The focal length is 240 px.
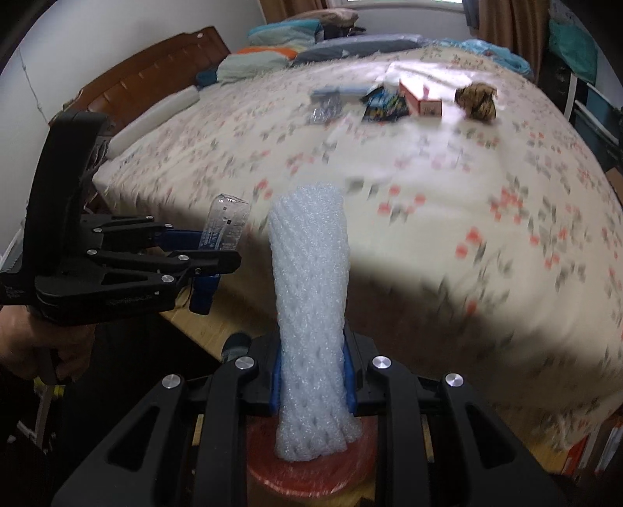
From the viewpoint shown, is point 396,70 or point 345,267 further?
point 396,70

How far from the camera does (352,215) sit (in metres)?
0.206

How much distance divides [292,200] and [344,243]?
1.48 inches

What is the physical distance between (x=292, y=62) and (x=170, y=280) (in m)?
1.260

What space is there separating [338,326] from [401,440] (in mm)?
55

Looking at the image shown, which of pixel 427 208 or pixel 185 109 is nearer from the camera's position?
pixel 427 208

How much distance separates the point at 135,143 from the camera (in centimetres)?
82.8

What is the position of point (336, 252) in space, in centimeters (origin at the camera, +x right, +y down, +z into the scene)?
(1.3, -0.3, 11.2)

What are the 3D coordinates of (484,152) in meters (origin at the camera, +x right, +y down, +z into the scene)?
(0.219, -0.132, 0.216)

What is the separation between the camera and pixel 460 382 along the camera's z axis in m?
0.061

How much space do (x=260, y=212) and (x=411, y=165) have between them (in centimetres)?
17.0

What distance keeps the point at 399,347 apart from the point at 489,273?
0.139 m

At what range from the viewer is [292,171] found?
27.1cm

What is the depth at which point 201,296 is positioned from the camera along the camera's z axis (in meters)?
0.183

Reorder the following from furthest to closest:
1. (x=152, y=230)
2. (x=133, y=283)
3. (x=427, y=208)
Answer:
(x=427, y=208) > (x=152, y=230) > (x=133, y=283)

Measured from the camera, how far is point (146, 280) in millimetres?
98

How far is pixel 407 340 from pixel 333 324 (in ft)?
0.536

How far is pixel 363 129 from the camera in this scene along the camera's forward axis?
11.79 inches

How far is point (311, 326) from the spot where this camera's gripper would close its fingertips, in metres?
0.040

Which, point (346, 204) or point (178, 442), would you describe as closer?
point (178, 442)

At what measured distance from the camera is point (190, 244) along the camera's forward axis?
0.581ft

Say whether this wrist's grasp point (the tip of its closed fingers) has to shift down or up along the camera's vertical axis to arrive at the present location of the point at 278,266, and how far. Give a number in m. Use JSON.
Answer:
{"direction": "up", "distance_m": 0.033}

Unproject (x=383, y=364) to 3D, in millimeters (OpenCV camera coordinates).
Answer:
(26, 37, 75)

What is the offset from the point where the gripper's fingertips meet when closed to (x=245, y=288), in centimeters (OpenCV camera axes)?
(-10.9, 1.3, 27.4)

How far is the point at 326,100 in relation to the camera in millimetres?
324

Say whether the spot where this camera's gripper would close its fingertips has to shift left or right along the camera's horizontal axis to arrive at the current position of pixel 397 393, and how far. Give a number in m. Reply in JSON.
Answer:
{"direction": "right", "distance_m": 0.026}

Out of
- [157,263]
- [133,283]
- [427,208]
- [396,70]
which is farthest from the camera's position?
[396,70]
